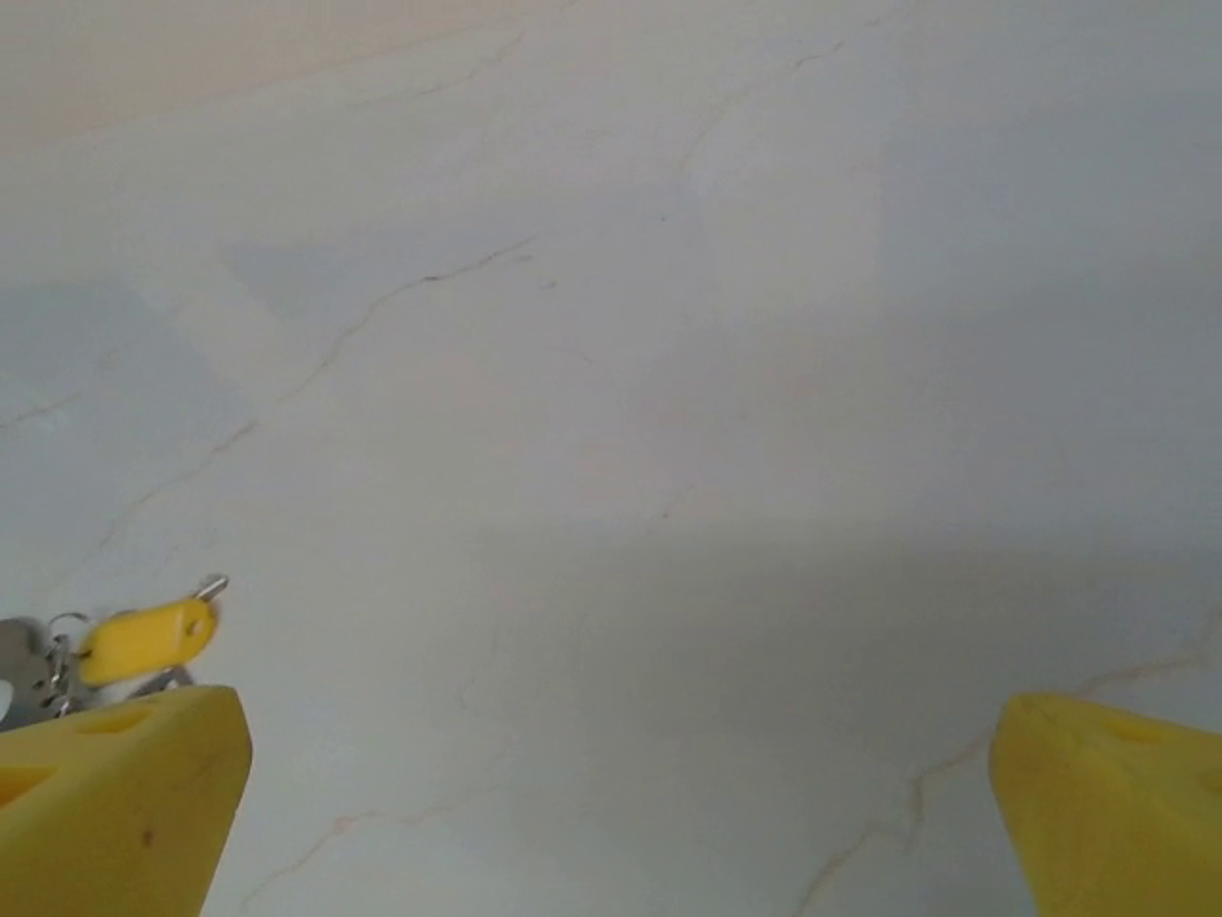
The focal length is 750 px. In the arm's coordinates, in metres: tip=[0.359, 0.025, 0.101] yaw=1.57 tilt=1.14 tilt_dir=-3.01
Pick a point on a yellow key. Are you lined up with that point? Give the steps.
Yellow key: at (134, 644)
Spot straight below the gripper: (728, 855)
Offset right in the picture: about -0.188 m
Offset up in the picture: about 0.068 m
Picture right, in the arm's axes = (cos(yaw), sin(yaw)) = (cos(1.57), sin(1.57)) = (0.001, 1.000)
Picture up, in the arm's axes = (-sin(yaw), cos(yaw)) = (-1.000, 0.001)
Move = offset right * picture right + offset up * picture up = -0.188 * (0.001, 1.000) + 0.068 * (-1.000, 0.001) = (-0.068, -0.188) m
Goal = tip + move = (0.359, 0.025) + (-0.068, -0.188) = (0.291, -0.163) m
Length of the move = sqrt((-0.068)^2 + (-0.188)^2) = 0.200 m
Lined up (within 0.02 m)? 0.200 >= 0.02, so no
